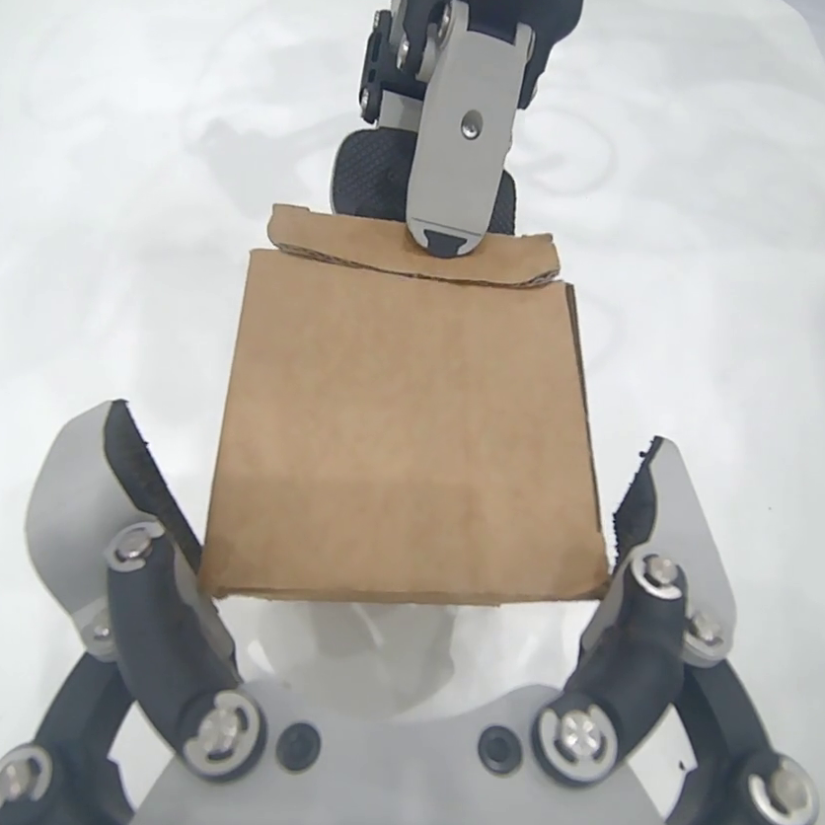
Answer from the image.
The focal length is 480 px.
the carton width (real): 79 mm
